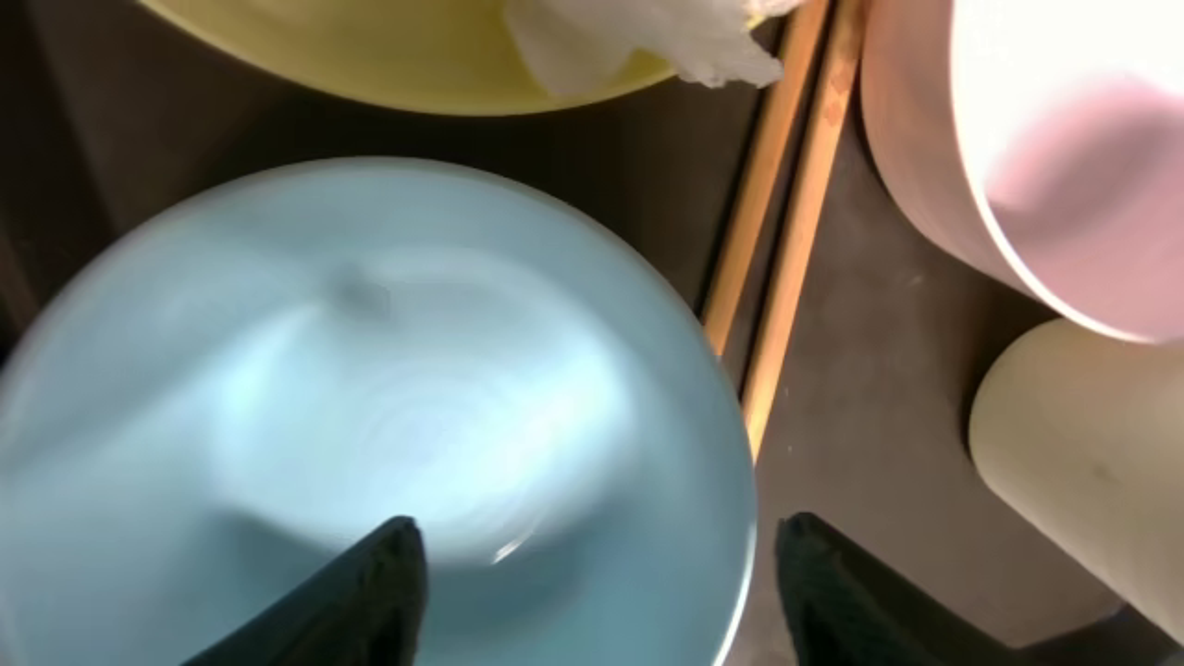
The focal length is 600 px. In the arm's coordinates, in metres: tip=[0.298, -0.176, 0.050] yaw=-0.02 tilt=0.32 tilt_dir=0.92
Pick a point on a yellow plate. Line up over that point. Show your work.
Yellow plate: pixel (404, 54)
Where the gripper would land: (556, 444)
Gap right in the picture: about -0.030 m
Gap up in the picture: about 0.082 m
Picture right, in the arm's axes = (cos(yaw), sin(yaw)) = (cos(-0.02), sin(-0.02)) = (1.000, -0.020)
Picture up, in the arm's axes = (-sin(yaw), cos(yaw)) = (0.020, 1.000)
Move = gap right * picture right + gap up * picture up = -0.030 * (1.000, -0.020) + 0.082 * (0.020, 1.000) = (-0.028, 0.083) m
Goal = tip + move = (0.298, -0.176) + (-0.028, 0.083) = (0.270, -0.093) m
Distance to move = sqrt((-0.028)^2 + 0.083^2) = 0.088 m
Already lined up (within 0.02 m)? 0.088 >= 0.02, so no
